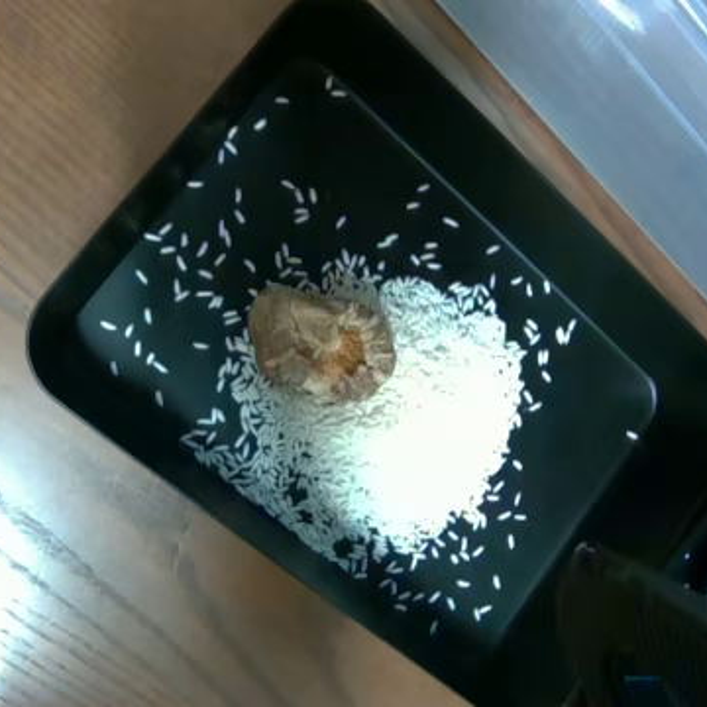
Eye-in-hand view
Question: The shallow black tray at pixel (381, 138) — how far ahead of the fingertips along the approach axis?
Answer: around 22.3 cm

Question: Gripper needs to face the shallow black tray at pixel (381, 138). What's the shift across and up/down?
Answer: 5.3 cm right, then 3.4 cm up

